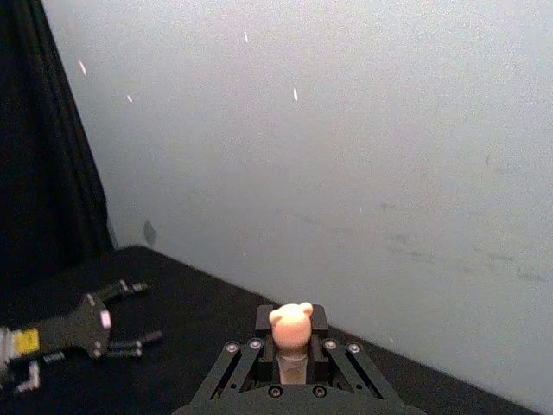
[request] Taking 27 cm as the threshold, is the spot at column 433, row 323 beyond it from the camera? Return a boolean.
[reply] true
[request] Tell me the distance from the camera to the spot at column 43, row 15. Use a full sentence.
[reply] The spot at column 43, row 15 lies at roughly 82.8 cm from the camera.
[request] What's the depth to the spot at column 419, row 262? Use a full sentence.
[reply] The distance between the lens and the spot at column 419, row 262 is 43.0 cm.
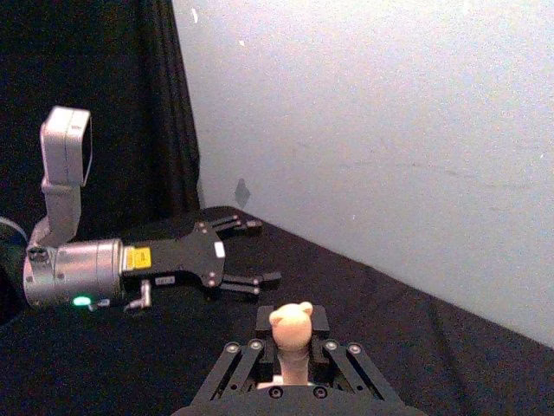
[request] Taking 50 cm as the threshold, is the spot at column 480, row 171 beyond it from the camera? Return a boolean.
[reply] false
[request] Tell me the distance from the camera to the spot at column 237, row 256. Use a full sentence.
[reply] The spot at column 237, row 256 lies at roughly 62.1 cm from the camera.
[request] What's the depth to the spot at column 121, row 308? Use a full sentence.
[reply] The distance between the lens and the spot at column 121, row 308 is 48.3 cm.
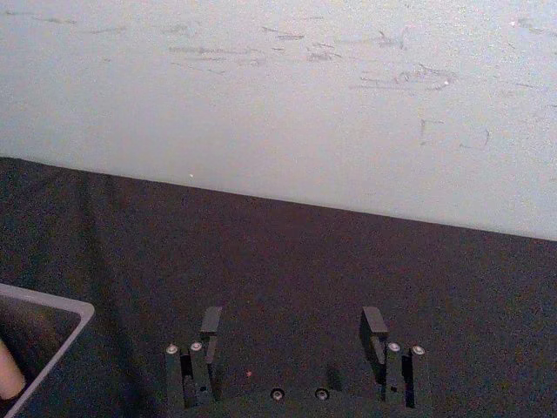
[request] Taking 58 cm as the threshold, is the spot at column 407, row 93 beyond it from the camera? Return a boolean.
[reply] false
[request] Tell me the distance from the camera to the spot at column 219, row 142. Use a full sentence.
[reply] The spot at column 219, row 142 lies at roughly 39.8 cm from the camera.
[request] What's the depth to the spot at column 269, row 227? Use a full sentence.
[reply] The distance between the lens and the spot at column 269, row 227 is 37.2 cm.
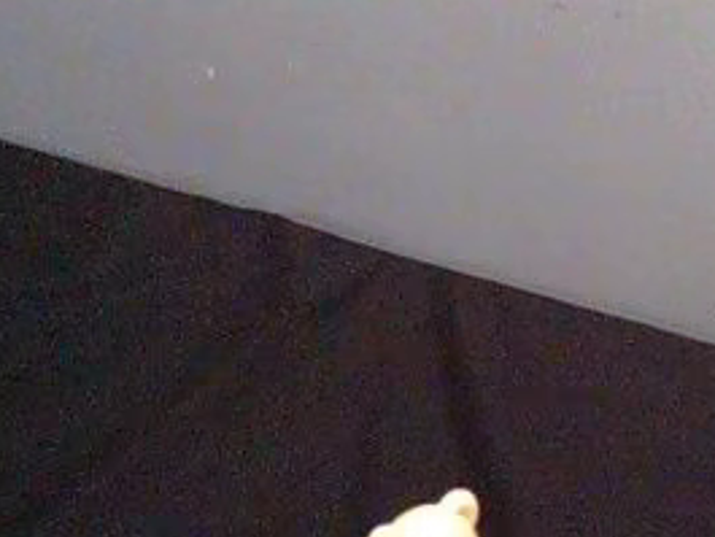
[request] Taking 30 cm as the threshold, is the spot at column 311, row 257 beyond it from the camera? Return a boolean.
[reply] true
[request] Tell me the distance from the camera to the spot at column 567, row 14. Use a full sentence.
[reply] The spot at column 567, row 14 lies at roughly 43.9 cm from the camera.
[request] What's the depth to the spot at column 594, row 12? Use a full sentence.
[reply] The distance between the lens and the spot at column 594, row 12 is 43.0 cm.
